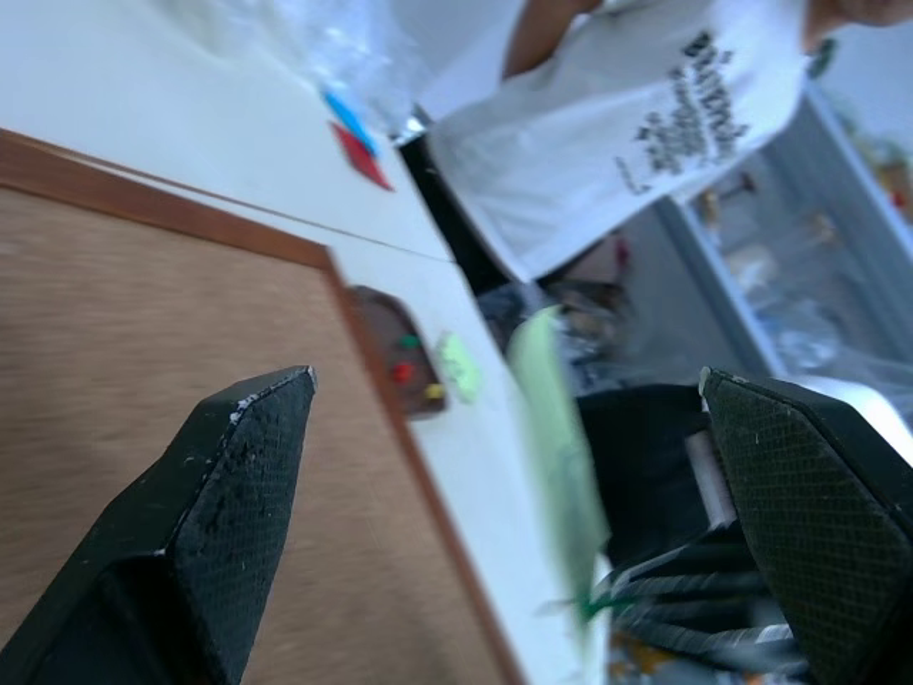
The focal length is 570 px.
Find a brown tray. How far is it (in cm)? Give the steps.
Position in the image: (385, 314)
Endpoints: (377, 291), (430, 414)
Apparent size = √((430 − 377)² + (414 − 291)²) = 134 px
Physical size ≈ 8.8 cm
Distance = focal length × physical size ÷ apparent size = 570 × 8.8 ÷ 134 = 37.4 cm
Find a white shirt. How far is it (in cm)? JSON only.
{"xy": [661, 92], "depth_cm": 91.2}
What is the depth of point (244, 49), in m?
0.360
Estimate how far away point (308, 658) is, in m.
0.173
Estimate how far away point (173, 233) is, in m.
0.211
